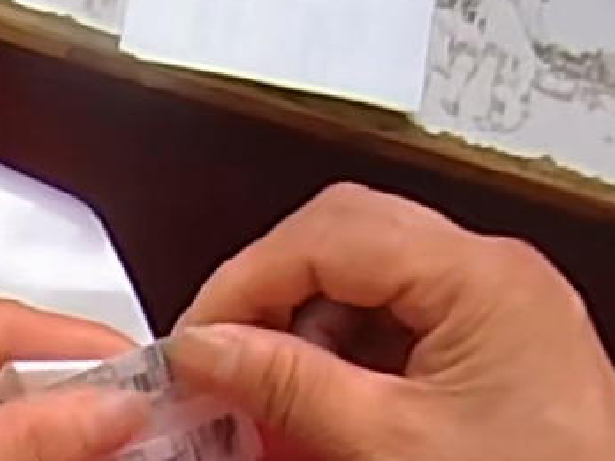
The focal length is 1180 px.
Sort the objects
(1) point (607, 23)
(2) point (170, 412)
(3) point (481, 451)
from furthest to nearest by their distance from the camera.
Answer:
(1) point (607, 23), (2) point (170, 412), (3) point (481, 451)

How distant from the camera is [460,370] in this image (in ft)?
0.854

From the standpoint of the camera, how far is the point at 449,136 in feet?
1.056

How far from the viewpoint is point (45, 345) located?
0.929ft

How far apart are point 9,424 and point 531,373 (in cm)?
11.6

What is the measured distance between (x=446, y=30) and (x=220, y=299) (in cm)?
9.9

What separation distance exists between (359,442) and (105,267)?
9.1 cm

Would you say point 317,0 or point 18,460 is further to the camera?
point 317,0

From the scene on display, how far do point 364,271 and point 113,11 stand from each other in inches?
3.74

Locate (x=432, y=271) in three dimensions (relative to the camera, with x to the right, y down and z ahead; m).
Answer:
(0.027, 0.009, 0.267)

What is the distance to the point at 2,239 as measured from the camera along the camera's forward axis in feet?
1.002

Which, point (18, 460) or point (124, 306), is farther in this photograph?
point (124, 306)

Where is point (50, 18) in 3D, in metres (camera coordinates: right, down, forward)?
(-0.065, -0.054, 0.298)

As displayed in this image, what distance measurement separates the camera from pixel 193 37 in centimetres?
30.1

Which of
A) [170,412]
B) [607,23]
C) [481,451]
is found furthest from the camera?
[607,23]

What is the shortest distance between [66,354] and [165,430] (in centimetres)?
3.2

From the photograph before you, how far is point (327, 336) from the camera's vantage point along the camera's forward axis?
306 mm

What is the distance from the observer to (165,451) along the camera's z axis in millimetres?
294

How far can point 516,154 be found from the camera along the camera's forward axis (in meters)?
0.327

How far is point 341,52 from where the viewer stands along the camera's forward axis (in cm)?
31.0

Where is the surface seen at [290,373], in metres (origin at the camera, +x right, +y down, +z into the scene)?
(-0.004, 0.033, 0.272)

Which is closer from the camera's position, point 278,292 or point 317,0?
point 278,292
